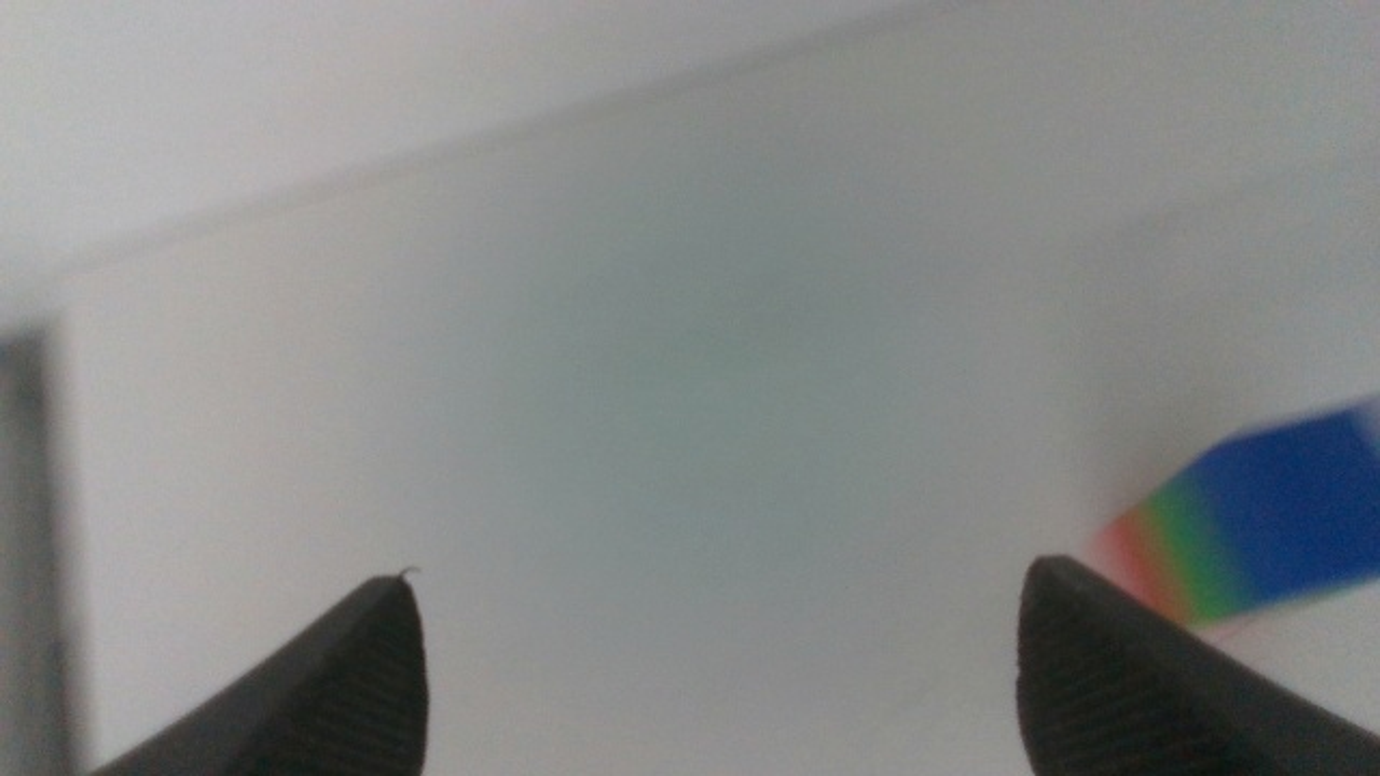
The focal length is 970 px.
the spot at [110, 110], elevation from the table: 94 millimeters
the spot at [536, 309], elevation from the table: 0 millimeters
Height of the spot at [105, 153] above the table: 66 millimeters
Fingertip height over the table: 332 millimeters
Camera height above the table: 452 millimeters
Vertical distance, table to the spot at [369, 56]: 74 millimeters
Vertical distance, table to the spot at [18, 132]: 100 millimeters
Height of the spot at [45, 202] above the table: 46 millimeters
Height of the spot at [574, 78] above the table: 16 millimeters
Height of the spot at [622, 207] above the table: 0 millimeters
